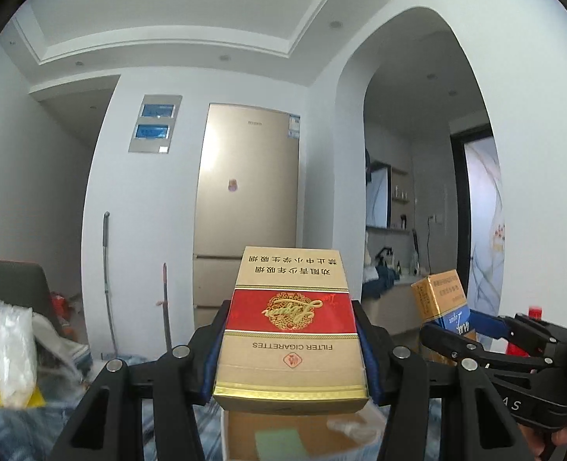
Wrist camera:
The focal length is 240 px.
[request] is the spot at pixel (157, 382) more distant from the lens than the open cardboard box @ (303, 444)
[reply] no
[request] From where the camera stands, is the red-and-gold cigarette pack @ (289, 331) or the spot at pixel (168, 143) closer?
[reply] the red-and-gold cigarette pack @ (289, 331)
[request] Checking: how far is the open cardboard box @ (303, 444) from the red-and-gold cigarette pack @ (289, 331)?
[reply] approx. 0.32m
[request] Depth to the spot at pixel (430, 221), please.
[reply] approx. 2.00m
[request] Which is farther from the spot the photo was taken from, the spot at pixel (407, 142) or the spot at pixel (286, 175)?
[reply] the spot at pixel (407, 142)
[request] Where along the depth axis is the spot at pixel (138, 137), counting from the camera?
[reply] approx. 1.46m
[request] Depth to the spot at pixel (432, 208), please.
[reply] approx. 1.99m
